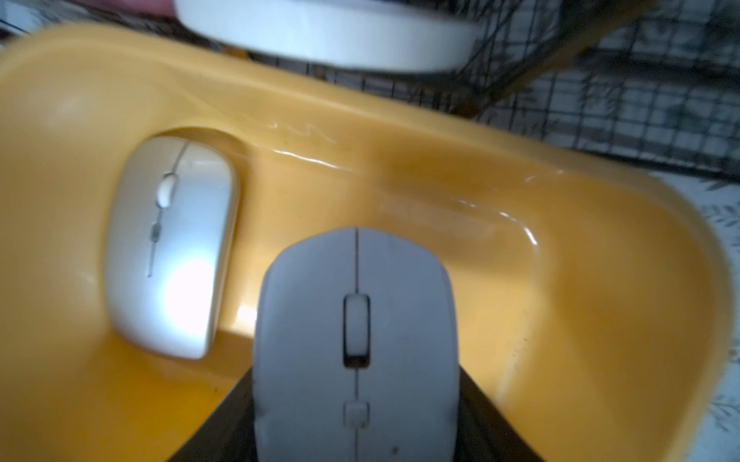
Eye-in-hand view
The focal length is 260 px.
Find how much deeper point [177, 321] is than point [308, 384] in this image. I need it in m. 0.060
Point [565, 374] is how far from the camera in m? 0.125
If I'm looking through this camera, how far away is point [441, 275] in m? 0.076
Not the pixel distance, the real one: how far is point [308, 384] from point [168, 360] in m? 0.130
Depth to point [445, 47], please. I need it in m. 0.062
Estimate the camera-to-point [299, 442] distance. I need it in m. 0.066
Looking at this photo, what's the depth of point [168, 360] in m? 0.149
